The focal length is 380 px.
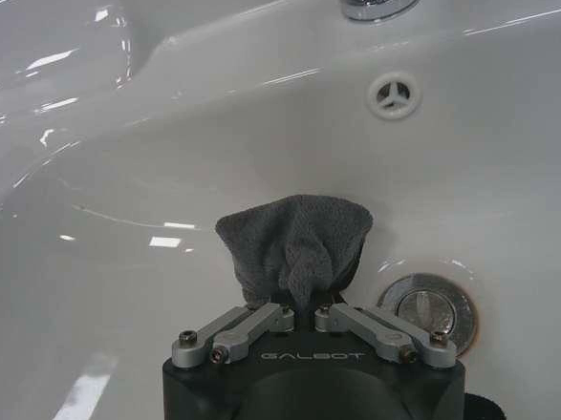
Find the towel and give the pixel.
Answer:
[295,244]

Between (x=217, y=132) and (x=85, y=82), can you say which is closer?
(x=217, y=132)

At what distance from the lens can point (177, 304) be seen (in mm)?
293

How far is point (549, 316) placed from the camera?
0.203 m

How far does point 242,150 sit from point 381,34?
110 millimetres

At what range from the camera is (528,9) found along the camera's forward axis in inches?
6.97

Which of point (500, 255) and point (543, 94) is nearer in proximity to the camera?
point (543, 94)

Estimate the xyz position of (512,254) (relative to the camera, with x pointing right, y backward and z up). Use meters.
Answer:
(0.136, -0.216, -0.026)

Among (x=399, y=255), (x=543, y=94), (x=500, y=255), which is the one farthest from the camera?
(x=399, y=255)

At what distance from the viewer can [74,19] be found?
286mm

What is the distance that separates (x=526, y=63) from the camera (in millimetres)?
188

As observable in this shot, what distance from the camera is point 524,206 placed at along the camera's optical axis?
0.216 m

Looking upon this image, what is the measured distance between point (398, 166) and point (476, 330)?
10.8cm

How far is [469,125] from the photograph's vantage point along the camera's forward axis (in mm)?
212

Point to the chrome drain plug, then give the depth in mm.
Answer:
(429,311), 228 mm

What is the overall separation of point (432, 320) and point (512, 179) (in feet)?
0.316

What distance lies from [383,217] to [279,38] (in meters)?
0.135

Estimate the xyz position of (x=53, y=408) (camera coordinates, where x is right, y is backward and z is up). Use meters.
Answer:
(-0.163, -0.263, -0.142)

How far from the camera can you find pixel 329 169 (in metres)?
0.248
